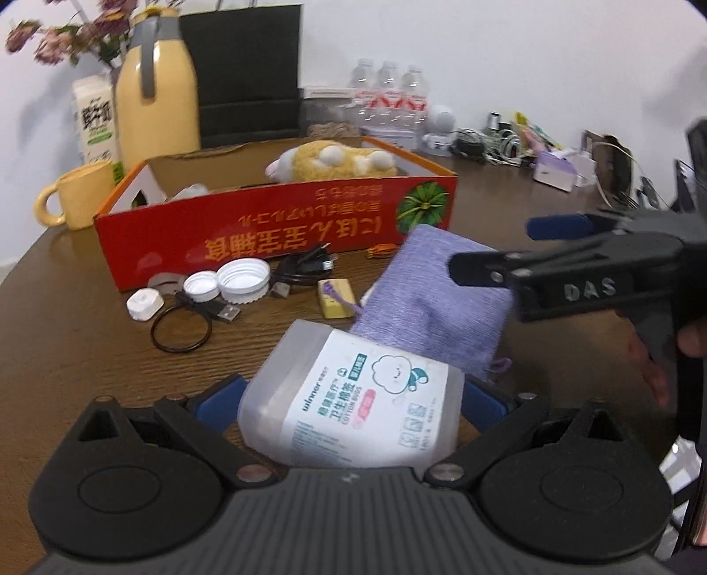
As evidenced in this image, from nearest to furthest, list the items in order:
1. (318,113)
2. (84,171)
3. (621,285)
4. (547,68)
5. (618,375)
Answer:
(621,285), (618,375), (84,171), (318,113), (547,68)

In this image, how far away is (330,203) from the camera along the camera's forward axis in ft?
0.859

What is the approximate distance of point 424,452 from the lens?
0.334ft

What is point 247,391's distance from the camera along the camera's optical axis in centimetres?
11.6

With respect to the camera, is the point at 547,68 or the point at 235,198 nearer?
the point at 235,198

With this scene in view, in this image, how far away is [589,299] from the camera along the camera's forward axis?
98mm

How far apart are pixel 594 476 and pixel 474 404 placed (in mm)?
73

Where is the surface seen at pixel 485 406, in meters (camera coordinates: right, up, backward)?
(0.050, -0.041, -0.111)

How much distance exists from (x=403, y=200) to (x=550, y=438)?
246 mm

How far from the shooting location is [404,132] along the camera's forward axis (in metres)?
0.632

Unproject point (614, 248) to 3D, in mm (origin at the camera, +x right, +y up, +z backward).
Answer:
(110, 20, -104)

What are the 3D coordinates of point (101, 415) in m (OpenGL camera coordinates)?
(-0.073, -0.035, -0.071)

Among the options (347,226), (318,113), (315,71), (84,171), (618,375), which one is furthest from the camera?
(315,71)

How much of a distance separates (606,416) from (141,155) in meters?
0.560

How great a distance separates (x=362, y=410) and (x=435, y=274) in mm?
144

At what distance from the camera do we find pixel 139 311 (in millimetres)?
204

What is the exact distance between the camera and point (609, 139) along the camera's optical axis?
3.067ft

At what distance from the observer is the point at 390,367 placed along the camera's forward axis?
0.418 ft

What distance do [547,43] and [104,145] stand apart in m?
1.210

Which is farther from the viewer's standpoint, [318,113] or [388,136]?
[388,136]

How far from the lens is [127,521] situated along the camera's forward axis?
37 millimetres

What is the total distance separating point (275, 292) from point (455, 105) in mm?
795

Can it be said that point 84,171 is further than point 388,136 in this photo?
No
